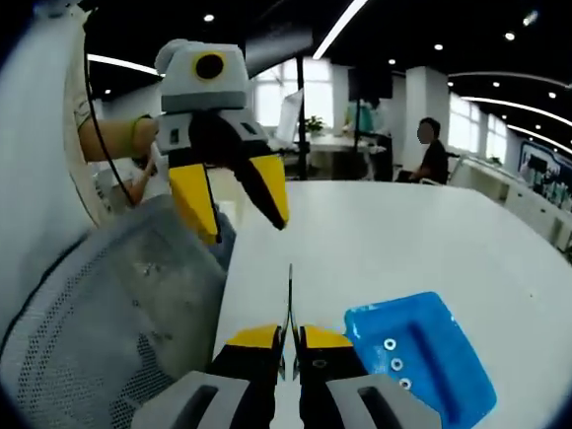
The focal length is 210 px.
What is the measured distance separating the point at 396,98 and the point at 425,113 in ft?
3.623

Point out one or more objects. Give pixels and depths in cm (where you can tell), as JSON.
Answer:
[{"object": "blue container", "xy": [417, 356], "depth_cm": 15.9}, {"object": "white table", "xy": [385, 238], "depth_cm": 39.8}, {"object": "grey mesh chair", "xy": [117, 317]}]

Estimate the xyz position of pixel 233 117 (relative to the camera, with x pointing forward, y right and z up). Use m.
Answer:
(0.160, -0.045, 0.083)

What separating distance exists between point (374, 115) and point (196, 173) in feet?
6.521

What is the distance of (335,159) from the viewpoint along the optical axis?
2.751 metres

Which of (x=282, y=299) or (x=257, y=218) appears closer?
(x=282, y=299)

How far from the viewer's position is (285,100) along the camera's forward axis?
948 mm

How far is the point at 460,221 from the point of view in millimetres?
461

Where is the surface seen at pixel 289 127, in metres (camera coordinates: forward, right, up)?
(0.819, 0.014, 0.364)

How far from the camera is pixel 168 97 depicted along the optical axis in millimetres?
130

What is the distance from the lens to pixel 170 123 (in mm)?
135

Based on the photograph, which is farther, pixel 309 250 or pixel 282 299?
pixel 309 250

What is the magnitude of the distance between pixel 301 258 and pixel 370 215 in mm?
250

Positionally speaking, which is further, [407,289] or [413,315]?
[407,289]

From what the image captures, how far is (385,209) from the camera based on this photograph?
53.1 centimetres

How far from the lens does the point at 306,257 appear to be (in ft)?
1.139

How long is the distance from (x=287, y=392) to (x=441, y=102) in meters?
4.361

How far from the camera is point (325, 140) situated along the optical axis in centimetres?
234.3
